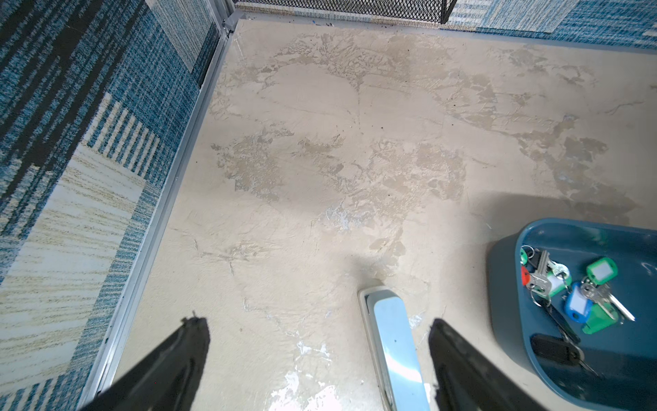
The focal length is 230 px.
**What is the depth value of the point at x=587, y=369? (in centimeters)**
26.3 centimeters

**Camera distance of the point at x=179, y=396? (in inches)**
3.1 inches

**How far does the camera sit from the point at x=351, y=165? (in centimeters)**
35.2 centimeters

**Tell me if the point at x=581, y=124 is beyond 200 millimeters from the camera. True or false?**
true

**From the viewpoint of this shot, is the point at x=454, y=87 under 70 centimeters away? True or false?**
true

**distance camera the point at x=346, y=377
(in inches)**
10.7 inches

